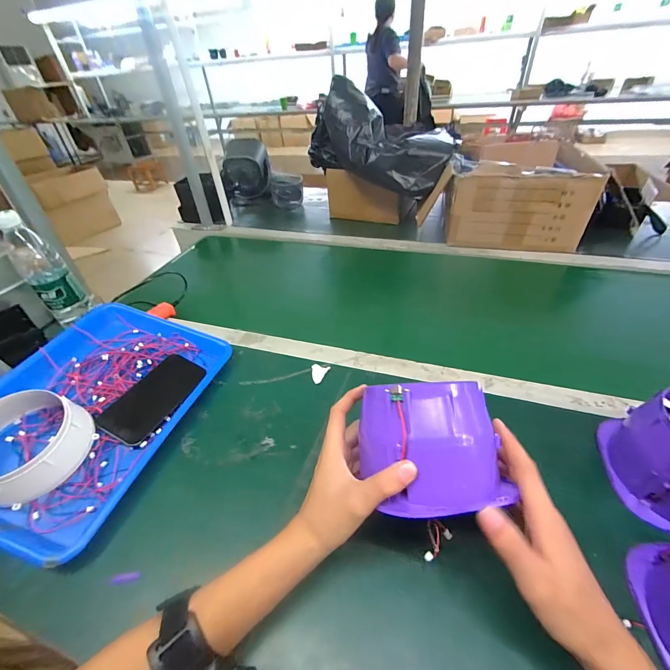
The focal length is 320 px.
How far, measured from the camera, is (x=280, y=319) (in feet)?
4.080

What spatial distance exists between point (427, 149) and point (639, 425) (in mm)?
686

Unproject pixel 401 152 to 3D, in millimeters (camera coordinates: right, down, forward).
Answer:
(151, -415, 736)

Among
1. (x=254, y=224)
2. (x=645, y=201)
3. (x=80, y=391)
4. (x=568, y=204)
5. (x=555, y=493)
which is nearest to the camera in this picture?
(x=80, y=391)

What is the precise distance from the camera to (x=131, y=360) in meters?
0.504

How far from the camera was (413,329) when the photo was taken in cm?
123.0

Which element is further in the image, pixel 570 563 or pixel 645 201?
pixel 645 201

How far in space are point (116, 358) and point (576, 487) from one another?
2.373ft

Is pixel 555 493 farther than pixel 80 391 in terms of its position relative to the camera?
Yes

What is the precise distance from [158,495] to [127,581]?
0.263 feet

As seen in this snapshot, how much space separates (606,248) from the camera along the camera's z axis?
872 mm

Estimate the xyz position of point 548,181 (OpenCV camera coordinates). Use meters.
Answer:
(0.437, -0.314, 0.664)

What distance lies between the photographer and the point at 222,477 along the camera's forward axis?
40.0 centimetres

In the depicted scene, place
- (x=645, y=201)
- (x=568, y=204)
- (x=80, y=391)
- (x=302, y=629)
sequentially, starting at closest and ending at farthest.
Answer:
(x=302, y=629) < (x=80, y=391) < (x=568, y=204) < (x=645, y=201)

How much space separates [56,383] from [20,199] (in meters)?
0.314

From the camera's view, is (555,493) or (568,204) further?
(568,204)

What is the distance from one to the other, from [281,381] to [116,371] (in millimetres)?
246

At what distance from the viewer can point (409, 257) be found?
3.723 feet

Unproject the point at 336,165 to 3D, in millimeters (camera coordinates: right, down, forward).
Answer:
(3, -454, 871)

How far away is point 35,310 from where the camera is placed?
61.6 centimetres

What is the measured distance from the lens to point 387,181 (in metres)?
0.783

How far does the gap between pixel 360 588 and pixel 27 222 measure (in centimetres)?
72.0

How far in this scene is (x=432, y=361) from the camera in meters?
1.224
